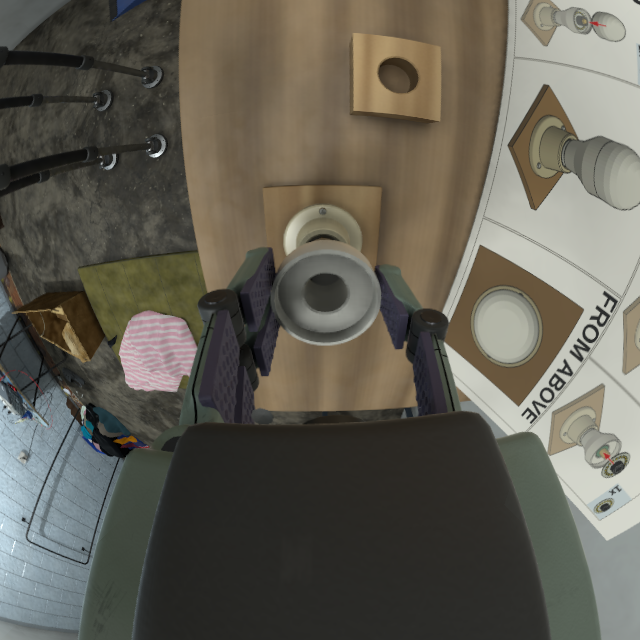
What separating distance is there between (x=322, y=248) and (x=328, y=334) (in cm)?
5.2

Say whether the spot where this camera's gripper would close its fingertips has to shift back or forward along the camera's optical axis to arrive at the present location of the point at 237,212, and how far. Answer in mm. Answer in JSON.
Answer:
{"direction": "forward", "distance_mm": 68}

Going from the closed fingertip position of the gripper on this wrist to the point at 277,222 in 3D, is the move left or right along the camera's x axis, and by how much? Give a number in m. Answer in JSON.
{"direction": "left", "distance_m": 0.036}

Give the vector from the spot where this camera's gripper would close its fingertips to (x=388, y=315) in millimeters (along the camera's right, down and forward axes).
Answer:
(27, 9, -13)

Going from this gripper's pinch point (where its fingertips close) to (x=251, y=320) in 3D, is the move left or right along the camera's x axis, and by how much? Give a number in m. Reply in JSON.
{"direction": "left", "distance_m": 0.030}

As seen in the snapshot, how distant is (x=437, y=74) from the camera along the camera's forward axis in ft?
0.385

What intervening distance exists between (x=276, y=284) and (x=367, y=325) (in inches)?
2.00

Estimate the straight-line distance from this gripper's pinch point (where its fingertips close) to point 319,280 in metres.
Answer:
0.040

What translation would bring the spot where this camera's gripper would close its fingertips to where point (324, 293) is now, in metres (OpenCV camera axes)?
(-0.001, -0.005, 0.030)

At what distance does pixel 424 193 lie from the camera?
191 mm

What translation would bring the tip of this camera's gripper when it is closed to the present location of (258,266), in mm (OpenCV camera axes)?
(-30, -13, -18)

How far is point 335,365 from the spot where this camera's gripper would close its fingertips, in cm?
17.7

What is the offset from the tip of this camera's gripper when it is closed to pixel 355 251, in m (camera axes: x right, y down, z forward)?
(0.014, -0.022, -0.007)

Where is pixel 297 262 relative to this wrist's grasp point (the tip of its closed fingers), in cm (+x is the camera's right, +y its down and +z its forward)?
(-1.3, -1.5, -1.2)

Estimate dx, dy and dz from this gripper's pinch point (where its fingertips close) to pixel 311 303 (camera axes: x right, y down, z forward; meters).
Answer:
(-0.008, 0.002, 0.015)

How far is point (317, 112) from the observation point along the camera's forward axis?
0.157 m

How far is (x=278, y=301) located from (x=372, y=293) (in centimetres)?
4.8

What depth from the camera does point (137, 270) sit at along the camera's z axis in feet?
3.417

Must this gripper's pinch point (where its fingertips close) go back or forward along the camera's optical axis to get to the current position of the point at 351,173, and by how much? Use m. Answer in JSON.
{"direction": "forward", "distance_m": 0.052}

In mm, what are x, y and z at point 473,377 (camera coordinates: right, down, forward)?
(148, 55, 230)
